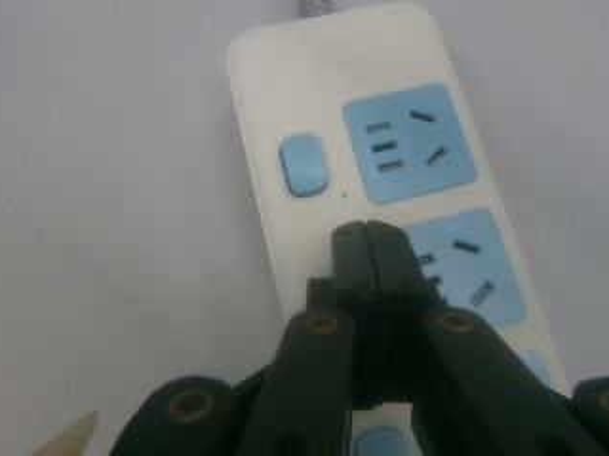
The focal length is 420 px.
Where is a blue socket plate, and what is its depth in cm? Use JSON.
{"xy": [410, 143], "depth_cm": 12.3}
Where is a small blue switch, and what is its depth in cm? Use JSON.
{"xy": [301, 164], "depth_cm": 12.0}
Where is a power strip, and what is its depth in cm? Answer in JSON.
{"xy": [383, 179], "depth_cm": 12.1}
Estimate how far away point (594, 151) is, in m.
0.159
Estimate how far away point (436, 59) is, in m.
0.131
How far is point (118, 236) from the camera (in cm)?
14.4
